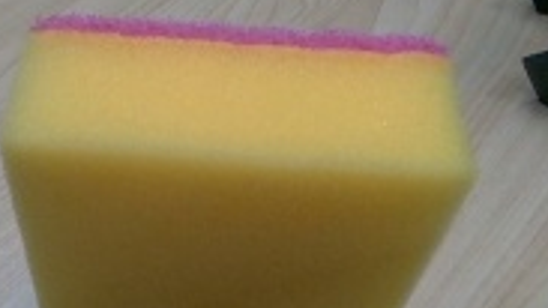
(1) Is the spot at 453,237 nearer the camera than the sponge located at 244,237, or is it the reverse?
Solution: sponge located at 244,237
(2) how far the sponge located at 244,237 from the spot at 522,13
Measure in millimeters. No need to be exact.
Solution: 274
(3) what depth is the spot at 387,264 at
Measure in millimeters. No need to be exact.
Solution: 112
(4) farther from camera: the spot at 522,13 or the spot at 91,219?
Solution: spot at 522,13
